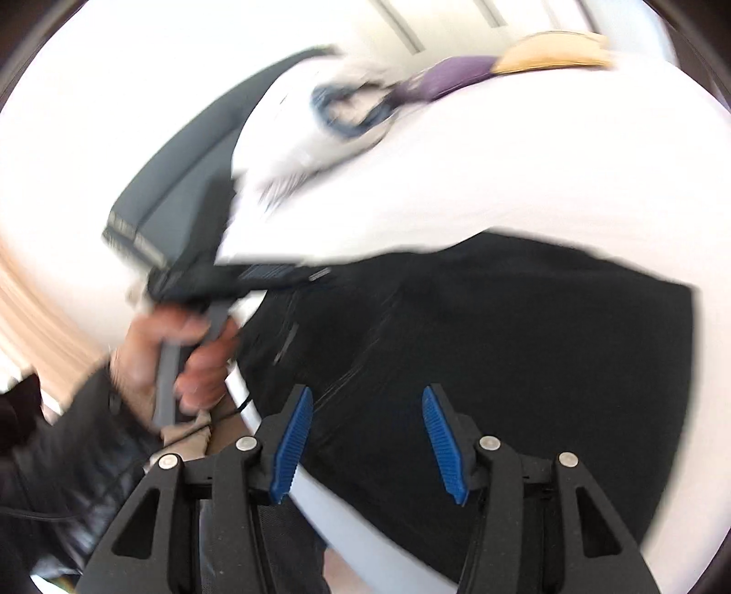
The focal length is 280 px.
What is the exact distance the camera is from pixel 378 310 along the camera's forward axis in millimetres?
270

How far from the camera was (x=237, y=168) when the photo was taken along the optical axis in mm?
816

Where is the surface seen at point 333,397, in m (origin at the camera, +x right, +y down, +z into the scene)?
(-0.031, 0.074, 0.244)

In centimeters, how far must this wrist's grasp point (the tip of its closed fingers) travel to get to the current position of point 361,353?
12.6

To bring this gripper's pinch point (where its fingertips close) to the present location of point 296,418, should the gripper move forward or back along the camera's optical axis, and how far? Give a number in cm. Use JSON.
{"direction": "back", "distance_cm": 3.4}

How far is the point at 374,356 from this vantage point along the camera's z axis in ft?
0.80

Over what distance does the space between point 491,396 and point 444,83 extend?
1.02 m

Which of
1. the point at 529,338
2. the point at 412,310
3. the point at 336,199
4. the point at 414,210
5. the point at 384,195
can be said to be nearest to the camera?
the point at 529,338

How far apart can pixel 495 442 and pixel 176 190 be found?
1627mm

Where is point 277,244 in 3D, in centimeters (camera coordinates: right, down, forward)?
(-22.2, -17.4, 65.0)

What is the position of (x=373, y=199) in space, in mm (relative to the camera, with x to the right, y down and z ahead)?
(9, -207, 473)

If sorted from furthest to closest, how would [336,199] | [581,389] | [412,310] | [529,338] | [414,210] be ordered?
[336,199] → [414,210] → [412,310] → [529,338] → [581,389]

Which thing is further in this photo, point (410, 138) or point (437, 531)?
point (410, 138)

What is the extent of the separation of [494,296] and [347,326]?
0.14 m

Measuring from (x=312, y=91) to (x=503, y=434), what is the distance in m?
0.83

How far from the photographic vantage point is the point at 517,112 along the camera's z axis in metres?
0.39

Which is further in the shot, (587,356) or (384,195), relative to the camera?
(384,195)

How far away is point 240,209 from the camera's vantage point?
99.9 cm

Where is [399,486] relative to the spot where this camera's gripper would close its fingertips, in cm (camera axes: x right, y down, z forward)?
(2.0, 8.1, 3.6)

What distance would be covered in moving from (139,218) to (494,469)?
1.66 meters

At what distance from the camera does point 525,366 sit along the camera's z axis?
15.9 centimetres

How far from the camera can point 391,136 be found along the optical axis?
69.8 cm

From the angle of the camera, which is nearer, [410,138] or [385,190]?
[385,190]

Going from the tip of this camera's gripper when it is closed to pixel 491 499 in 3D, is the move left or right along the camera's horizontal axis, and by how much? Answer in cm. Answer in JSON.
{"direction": "right", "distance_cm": 2.9}

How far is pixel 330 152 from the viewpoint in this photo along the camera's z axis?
70.3cm

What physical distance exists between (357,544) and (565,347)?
197 mm

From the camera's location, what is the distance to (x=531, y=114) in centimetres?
35.8
